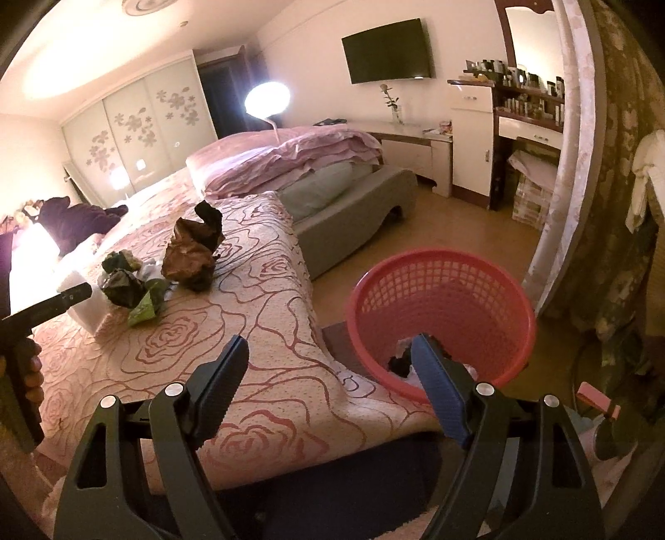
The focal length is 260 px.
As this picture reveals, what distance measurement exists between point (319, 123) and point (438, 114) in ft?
4.559

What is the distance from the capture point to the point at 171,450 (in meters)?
0.043

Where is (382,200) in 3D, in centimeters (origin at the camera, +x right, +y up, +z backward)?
(25.5, 35.9, -120.1)

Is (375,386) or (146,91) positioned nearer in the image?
(375,386)

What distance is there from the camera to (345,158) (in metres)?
1.115

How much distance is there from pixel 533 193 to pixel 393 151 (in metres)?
1.043

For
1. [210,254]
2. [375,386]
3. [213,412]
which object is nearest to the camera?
[213,412]

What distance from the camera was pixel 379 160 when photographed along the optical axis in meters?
1.274

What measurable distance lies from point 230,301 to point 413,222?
1302 mm

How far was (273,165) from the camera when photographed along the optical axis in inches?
37.51

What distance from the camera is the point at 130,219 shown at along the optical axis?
119.3 cm

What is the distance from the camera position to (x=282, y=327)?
20.4cm

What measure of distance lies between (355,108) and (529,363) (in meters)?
2.635

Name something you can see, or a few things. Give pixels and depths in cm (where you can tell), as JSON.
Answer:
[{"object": "red basket", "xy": [449, 287], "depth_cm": 32.5}, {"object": "grey bench", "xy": [353, 216], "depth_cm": 113.9}, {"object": "curtain", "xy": [574, 125]}]

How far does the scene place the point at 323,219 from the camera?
105.1 cm

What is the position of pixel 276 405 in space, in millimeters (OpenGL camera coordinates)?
(-36, -88, -153)

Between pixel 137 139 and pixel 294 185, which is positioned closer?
pixel 294 185

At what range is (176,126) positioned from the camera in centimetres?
277.5
